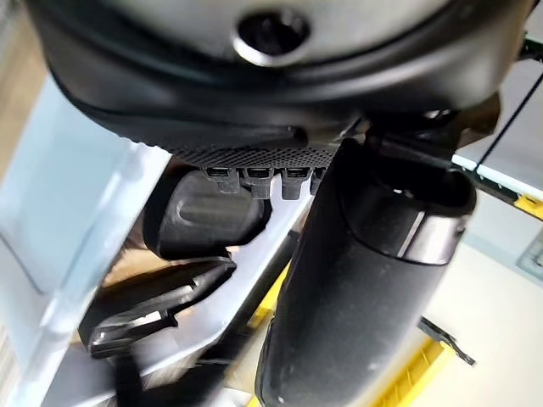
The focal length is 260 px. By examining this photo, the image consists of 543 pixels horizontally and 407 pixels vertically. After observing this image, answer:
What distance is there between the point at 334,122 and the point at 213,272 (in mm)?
495

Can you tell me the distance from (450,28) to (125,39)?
0.05 m

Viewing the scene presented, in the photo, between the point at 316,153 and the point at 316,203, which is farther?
the point at 316,153

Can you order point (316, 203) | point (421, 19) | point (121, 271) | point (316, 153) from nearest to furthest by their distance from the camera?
1. point (421, 19)
2. point (316, 203)
3. point (316, 153)
4. point (121, 271)

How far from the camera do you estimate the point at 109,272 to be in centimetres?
36.9

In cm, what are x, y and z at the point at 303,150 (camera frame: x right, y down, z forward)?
(0.6, -2.0, 8.0)

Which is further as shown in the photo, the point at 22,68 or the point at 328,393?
the point at 22,68

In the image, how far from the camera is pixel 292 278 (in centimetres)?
7.1

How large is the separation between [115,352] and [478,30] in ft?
1.76

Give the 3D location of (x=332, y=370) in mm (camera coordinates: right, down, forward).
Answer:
(13, 43, 71)

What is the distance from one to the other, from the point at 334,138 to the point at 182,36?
0.04 meters

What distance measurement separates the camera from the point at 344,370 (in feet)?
0.23

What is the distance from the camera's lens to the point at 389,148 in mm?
53

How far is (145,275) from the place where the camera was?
1.353 ft

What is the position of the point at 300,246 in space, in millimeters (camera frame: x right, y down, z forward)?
(5, 8, 68)

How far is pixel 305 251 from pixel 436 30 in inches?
1.92

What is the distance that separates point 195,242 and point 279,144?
1.143ft

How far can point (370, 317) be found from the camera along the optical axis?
0.204 ft

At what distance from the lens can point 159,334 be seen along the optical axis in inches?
19.85

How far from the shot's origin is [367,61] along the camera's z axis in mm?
42

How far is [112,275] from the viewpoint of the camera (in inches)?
14.72

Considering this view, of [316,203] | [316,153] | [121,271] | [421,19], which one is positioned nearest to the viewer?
[421,19]
